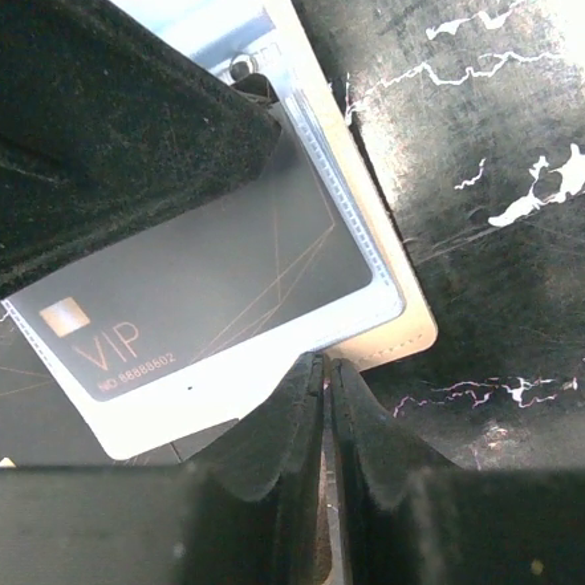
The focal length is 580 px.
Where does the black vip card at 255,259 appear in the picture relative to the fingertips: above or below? above
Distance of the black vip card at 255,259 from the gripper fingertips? around 3.3 cm
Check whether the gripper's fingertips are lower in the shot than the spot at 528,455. no
